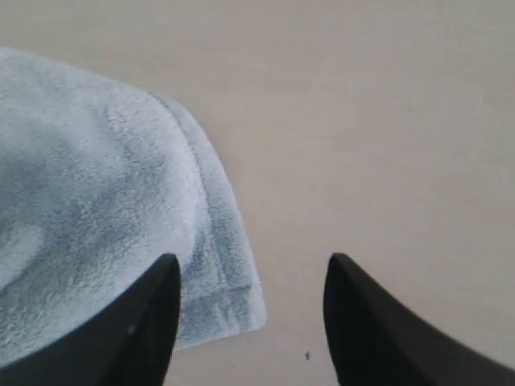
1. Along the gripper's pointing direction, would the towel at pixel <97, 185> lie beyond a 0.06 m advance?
Yep
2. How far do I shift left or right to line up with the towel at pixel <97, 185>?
Left: 0.092 m
